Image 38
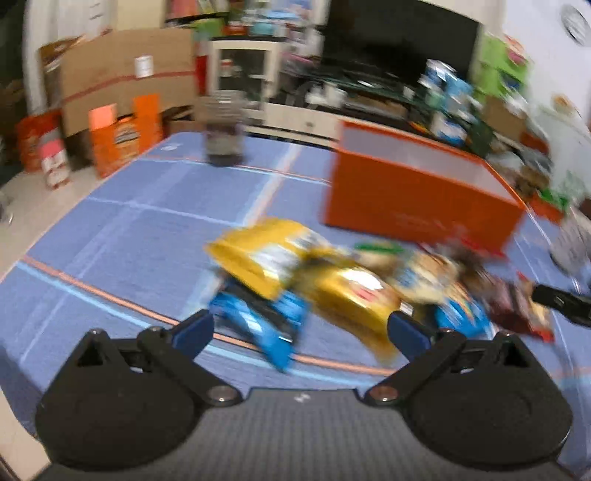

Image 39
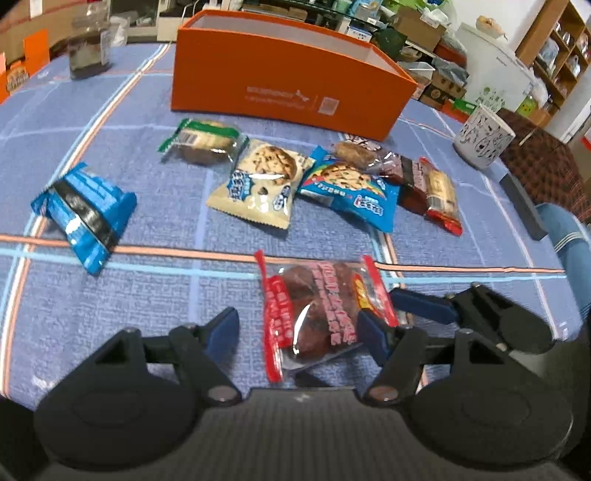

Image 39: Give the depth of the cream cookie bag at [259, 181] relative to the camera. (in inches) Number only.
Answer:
8.5
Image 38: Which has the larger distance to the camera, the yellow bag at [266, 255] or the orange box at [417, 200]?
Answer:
orange box
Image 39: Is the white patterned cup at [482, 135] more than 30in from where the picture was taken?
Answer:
no
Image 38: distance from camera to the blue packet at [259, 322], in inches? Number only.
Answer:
8.2
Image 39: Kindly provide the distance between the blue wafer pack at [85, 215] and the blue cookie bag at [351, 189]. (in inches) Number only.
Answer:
8.6
